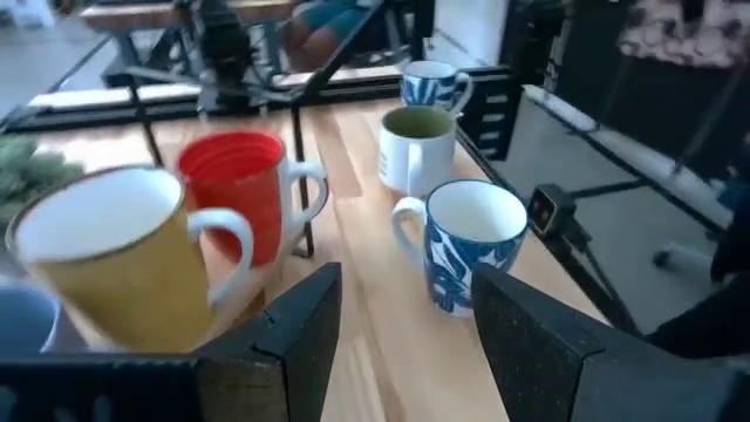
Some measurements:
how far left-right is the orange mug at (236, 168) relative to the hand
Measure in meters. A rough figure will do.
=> left: 0.14 m
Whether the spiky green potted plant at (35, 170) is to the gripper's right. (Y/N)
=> N
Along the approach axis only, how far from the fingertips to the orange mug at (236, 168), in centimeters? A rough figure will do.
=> about 24 cm
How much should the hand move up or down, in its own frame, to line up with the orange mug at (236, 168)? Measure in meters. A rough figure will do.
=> down: 0.02 m
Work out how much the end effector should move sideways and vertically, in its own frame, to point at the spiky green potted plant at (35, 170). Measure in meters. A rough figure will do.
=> left: 0.33 m / down: 0.03 m
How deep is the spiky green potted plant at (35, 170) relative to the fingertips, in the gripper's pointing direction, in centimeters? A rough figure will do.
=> about 25 cm
